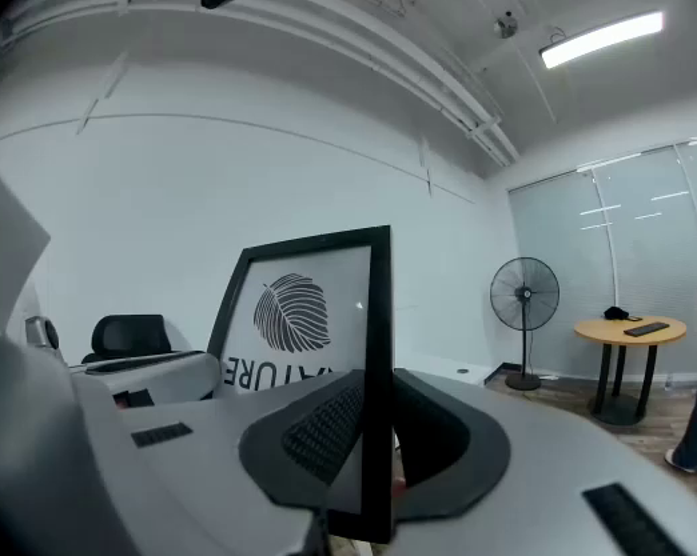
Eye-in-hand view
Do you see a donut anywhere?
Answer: No
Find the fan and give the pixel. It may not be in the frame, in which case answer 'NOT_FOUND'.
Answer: (522, 300)
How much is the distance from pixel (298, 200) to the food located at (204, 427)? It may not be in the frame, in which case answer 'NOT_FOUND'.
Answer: NOT_FOUND
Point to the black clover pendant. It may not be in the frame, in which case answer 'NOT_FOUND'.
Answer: NOT_FOUND
